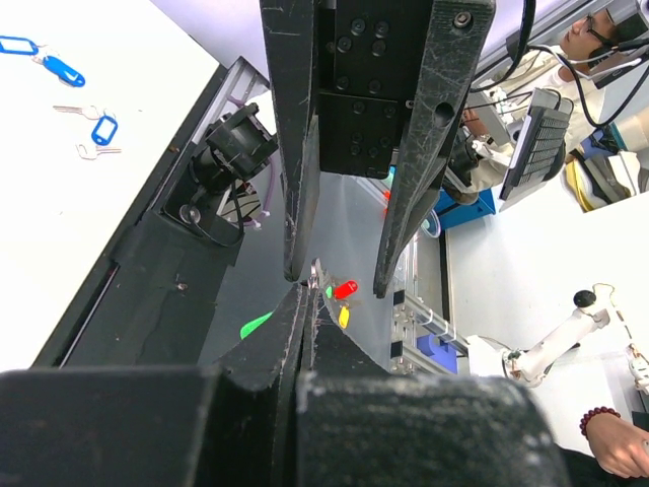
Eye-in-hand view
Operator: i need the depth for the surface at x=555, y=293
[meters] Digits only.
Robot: 2.17
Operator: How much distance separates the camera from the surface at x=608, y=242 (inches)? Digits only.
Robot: 83
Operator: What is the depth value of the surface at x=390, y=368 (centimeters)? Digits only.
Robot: 75
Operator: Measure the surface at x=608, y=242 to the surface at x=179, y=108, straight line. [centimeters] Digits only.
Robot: 231
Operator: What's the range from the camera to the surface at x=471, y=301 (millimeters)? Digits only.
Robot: 2537
